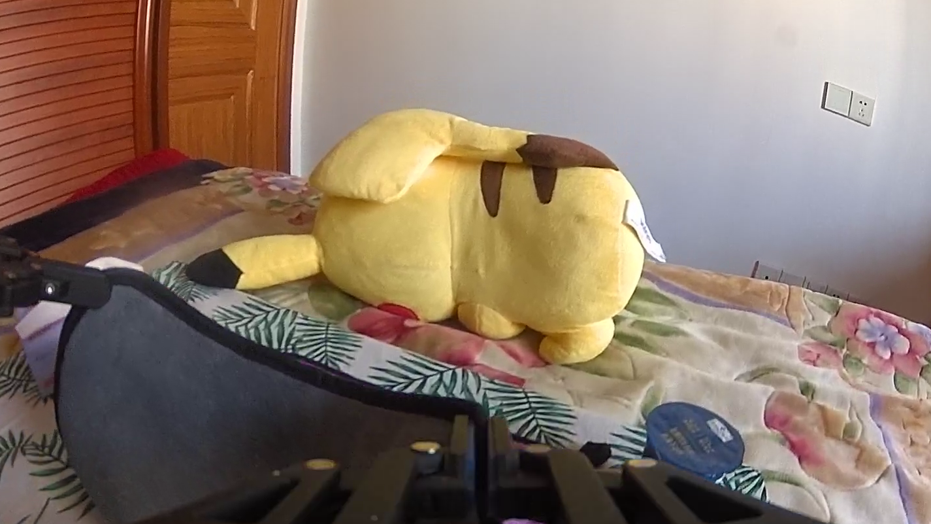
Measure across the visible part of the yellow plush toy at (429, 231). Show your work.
Actual size ≈ 21.9 cm
Edge pixels: (412, 309), (455, 116)
Apparent size = √((455 - 412)² + (309 - 116)²) = 198 px
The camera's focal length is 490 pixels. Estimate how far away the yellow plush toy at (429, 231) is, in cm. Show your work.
Depth = focal length · actual size / apparent size = 490 · 21.9 / 198 = 54.2 cm
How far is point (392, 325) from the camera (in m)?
0.511
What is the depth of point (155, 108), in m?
0.725
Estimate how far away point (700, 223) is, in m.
1.349
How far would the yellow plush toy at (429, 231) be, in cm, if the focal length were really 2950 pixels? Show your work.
Depth = focal length · actual size / apparent size = 2950 · 21.9 / 198 = 326.3 cm
